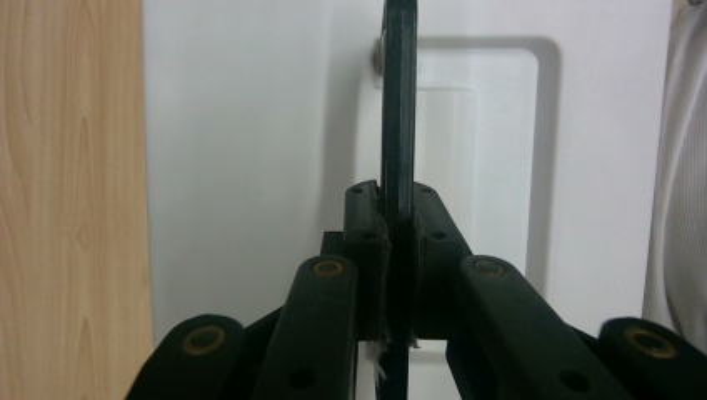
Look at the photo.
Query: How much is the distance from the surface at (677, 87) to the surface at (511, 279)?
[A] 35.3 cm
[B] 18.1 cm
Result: A
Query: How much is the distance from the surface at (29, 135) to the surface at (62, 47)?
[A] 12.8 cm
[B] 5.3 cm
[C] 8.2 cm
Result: C
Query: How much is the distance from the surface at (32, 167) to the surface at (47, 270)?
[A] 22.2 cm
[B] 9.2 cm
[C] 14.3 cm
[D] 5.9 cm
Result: B
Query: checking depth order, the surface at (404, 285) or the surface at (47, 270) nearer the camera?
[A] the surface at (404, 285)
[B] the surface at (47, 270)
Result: A
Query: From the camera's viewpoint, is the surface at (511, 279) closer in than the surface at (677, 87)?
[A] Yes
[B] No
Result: A
